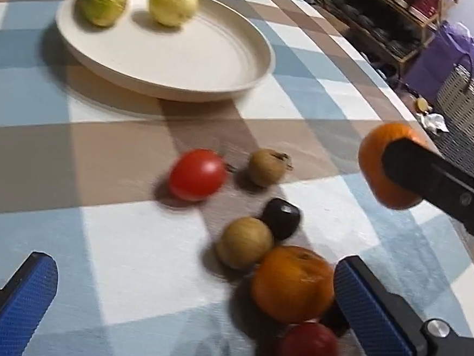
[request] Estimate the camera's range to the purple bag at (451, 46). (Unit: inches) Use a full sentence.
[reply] The purple bag at (451, 46) is at a depth of 46.4 in.
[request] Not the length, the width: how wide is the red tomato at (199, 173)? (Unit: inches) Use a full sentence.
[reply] To grasp the red tomato at (199, 173), the gripper must open about 1.2 in.
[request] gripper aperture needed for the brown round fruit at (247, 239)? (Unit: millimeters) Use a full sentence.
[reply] The estimated width of the brown round fruit at (247, 239) is 33 mm.
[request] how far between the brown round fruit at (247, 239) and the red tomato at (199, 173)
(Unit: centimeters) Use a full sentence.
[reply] The red tomato at (199, 173) lies at a distance from the brown round fruit at (247, 239) of about 5.2 cm.
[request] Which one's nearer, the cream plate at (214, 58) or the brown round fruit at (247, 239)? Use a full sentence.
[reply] Between the cream plate at (214, 58) and the brown round fruit at (247, 239), the one closer to the camera is the brown round fruit.
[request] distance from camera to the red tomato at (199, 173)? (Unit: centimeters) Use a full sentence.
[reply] The estimated depth of the red tomato at (199, 173) from the camera is 20.8 cm.
